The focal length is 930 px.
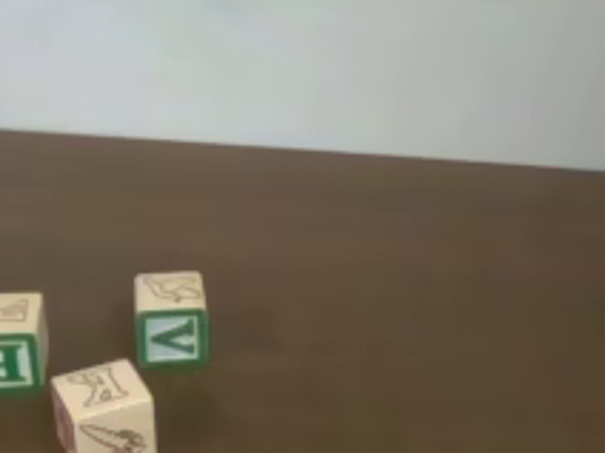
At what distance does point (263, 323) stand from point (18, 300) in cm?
11.5

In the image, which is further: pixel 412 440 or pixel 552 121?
pixel 552 121

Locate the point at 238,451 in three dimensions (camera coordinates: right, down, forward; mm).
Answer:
(-25, 89, 364)

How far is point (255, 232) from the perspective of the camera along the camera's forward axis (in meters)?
0.53

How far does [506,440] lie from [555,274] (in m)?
0.15

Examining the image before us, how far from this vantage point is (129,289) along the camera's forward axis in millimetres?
466

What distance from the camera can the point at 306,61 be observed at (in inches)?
23.72

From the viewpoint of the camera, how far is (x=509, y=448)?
37.3 cm

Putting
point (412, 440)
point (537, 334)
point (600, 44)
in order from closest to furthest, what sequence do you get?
point (412, 440) < point (537, 334) < point (600, 44)

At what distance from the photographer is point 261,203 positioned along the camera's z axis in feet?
1.83

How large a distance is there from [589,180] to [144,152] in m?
0.30

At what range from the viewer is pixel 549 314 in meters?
0.46

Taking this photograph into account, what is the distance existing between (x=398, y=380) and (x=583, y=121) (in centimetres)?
28.2

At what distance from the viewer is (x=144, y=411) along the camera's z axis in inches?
13.55

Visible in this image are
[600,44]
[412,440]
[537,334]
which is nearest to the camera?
[412,440]

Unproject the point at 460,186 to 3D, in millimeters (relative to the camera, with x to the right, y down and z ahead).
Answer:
(102, -25, 594)

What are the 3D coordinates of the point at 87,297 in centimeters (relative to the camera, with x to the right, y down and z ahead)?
(-10.5, 3.5, 45.7)

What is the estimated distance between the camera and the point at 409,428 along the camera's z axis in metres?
0.38

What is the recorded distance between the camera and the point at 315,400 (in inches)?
15.58

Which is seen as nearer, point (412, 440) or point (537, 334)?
point (412, 440)

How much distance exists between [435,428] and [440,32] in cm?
29.4

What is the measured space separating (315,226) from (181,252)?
8.2 centimetres
